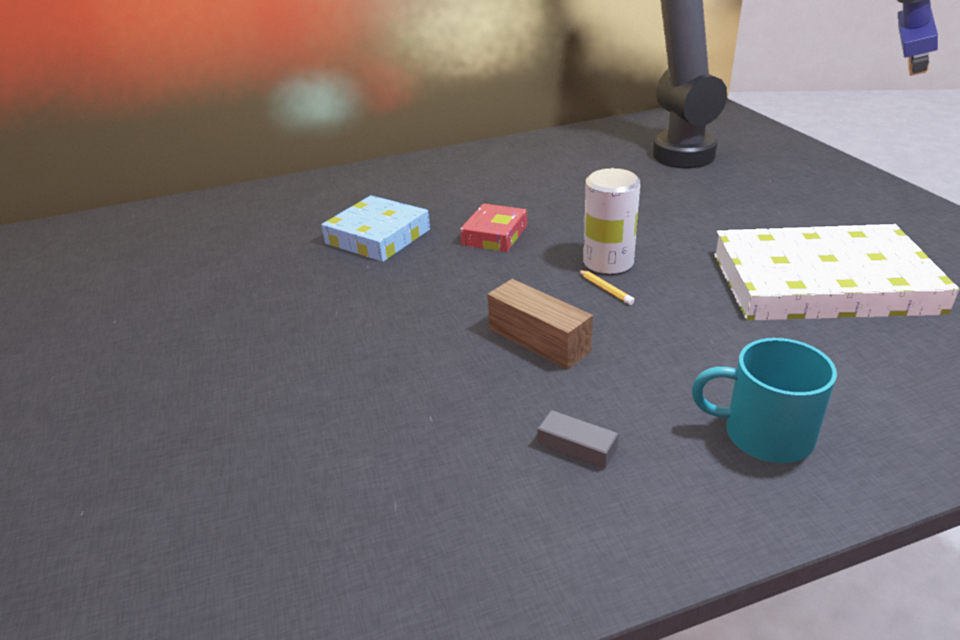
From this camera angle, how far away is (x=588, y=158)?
122.7 centimetres

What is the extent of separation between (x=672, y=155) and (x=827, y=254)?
0.38 metres

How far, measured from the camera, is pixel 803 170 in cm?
113.5

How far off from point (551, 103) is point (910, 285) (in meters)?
0.76

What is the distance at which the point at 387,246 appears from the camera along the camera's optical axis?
3.171 feet

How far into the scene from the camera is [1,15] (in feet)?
3.26

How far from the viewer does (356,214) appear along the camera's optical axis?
102.2 centimetres

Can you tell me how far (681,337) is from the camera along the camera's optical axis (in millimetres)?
788

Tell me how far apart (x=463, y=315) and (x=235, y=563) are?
0.39 metres

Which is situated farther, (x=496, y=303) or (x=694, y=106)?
(x=694, y=106)

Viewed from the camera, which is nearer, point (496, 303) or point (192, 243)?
point (496, 303)

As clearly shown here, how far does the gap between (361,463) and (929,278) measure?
665 millimetres

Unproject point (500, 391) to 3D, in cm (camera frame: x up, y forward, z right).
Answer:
(-7.5, 73.0, 2.1)

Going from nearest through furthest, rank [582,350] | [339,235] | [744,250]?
1. [582,350]
2. [744,250]
3. [339,235]

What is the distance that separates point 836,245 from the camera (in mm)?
867

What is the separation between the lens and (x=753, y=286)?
0.80 metres

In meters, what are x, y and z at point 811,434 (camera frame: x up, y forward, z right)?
(-0.101, 0.613, 0.292)
